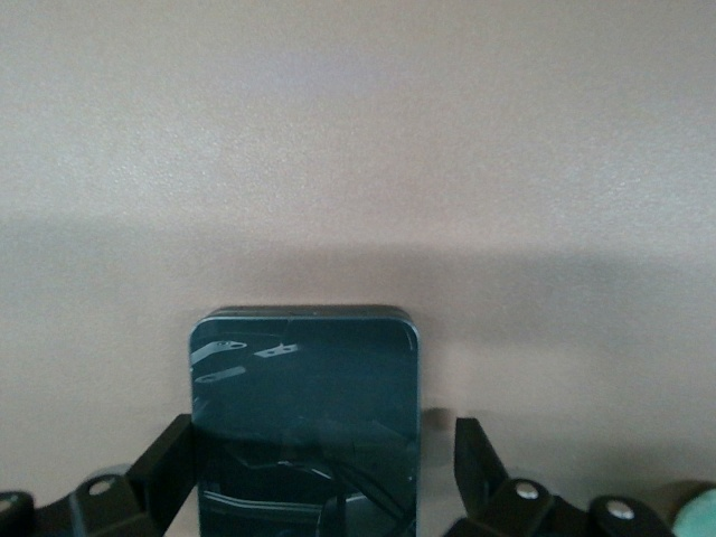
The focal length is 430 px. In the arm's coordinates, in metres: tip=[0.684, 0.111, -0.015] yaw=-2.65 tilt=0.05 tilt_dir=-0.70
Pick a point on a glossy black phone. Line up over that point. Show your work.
Glossy black phone: at (305, 382)
Spot straight below the gripper: (332, 427)
Error right in the picture ≈ -0.006 m
Error up in the picture ≈ 0.026 m
Picture right, in the arm's axes = (cos(yaw), sin(yaw)) = (cos(-2.65), sin(-2.65)) = (-0.882, -0.472)
Picture up, in the arm's axes = (-sin(yaw), cos(yaw)) = (0.472, -0.882)
Move = error right × picture right + error up × picture up = -0.006 × (-0.882, -0.472) + 0.026 × (0.472, -0.882) = (0.018, -0.020) m
New position = tip + move = (0.684, 0.111) + (0.018, -0.020) = (0.702, 0.091) m
Length of the move = √(0.018² + (-0.020)²) = 0.027 m
Lined up to begin with (within 0.02 m)? 0.027 ≥ 0.02, so no
